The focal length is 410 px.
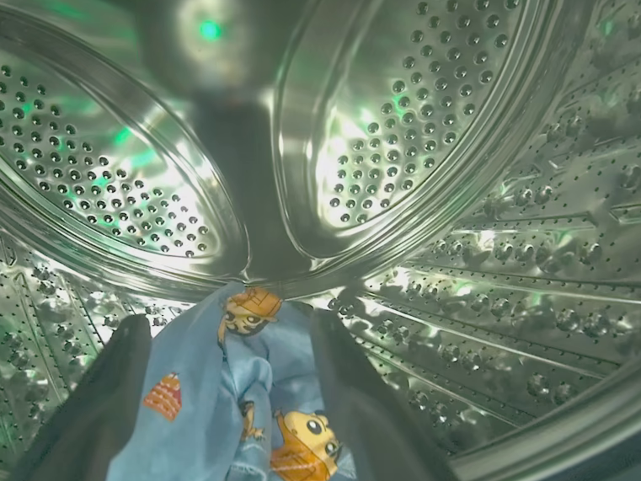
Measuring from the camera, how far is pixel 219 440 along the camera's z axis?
0.581ft

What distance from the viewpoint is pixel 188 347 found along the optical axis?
0.686ft

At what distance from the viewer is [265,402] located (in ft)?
0.666

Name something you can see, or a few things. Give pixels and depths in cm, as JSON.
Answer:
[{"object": "clothes", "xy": [184, 451], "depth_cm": 16.7}]

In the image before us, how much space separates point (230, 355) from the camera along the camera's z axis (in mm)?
216

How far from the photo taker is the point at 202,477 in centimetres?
16.3

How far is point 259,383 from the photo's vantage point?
8.31 inches

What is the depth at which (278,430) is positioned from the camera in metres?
0.197
